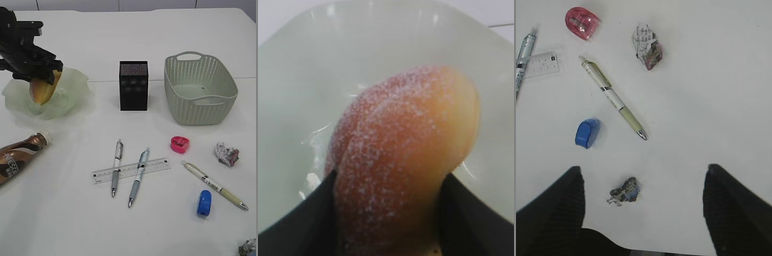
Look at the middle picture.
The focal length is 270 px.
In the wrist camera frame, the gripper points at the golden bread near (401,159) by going up.
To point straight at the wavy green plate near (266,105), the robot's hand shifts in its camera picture up.
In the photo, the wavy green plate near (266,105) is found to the left of the gripper.
